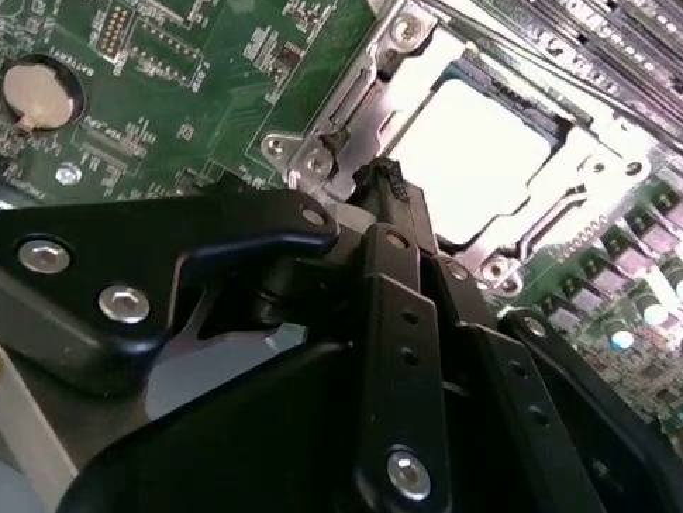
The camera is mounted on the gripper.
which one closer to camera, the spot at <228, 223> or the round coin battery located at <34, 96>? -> Comparing the spot at <228, 223> and the round coin battery located at <34, 96>, the smaller distance from the camera belongs to the spot at <228, 223>.
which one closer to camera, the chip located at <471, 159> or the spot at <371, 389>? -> Comparing the chip located at <471, 159> and the spot at <371, 389>, the smaller distance from the camera belongs to the spot at <371, 389>.
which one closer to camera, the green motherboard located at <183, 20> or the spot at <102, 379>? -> Comparing the green motherboard located at <183, 20> and the spot at <102, 379>, the smaller distance from the camera belongs to the spot at <102, 379>.
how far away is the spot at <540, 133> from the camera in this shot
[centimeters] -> The distance from the camera to the spot at <540, 133> is 15.6 centimeters.
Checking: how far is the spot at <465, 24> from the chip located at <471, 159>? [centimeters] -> The chip located at <471, 159> lies at a distance from the spot at <465, 24> of about 3.7 centimeters.
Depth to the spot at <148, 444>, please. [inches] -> The spot at <148, 444> is at a depth of 2.5 inches.
